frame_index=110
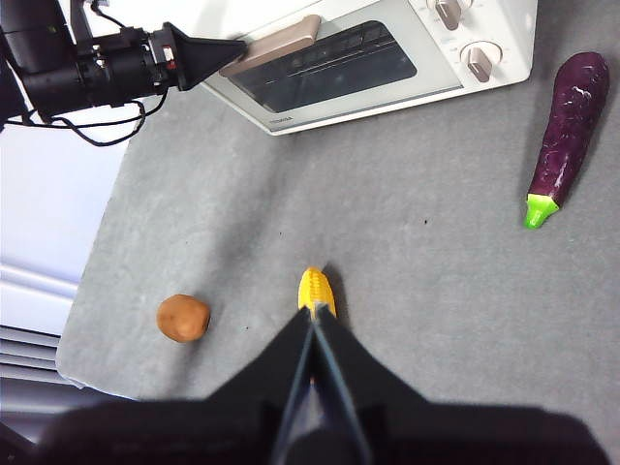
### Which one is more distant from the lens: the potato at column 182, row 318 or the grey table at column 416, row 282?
potato

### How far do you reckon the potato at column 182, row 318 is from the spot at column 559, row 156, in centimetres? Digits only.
48.5

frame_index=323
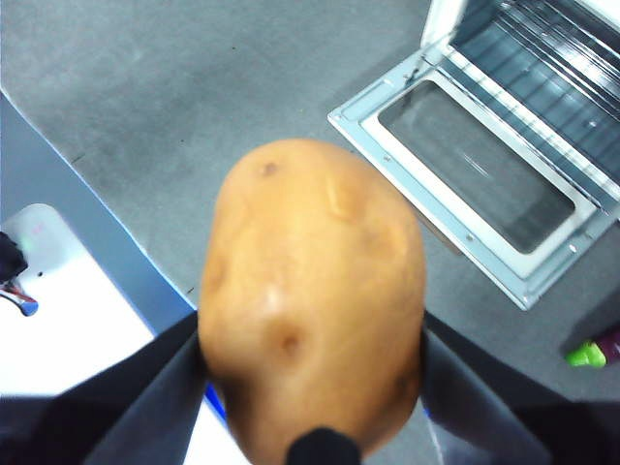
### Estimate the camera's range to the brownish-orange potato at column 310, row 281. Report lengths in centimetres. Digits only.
8.7

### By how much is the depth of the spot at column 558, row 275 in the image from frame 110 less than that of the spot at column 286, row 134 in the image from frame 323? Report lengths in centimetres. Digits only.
15.7

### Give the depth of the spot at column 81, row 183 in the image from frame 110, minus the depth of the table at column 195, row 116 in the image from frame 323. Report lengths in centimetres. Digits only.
92.8

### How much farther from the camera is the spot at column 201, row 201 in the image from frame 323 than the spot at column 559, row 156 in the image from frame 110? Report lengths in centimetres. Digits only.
12.8

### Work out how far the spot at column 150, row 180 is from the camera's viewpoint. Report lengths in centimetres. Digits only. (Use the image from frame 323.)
52.0

